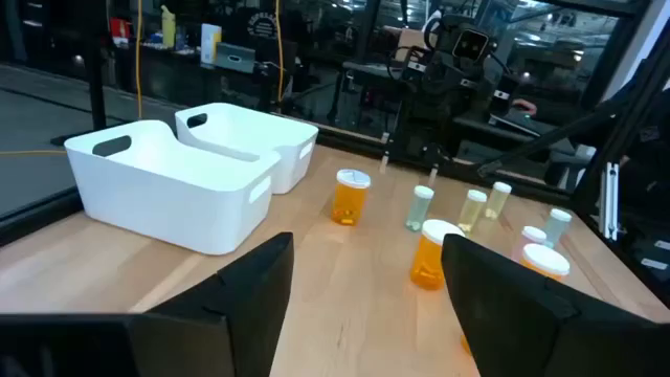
The white cap @ 352,178 and the white bin @ 182,194 differ in distance from the gripper's fingertips, and the farther object is the white cap.
To come in line with the gripper, the orange bottle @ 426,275 has to travel across the image to the left.
Toward the orange bottle, the white bin @ 182,194 must move in the image in this vertical direction: down.
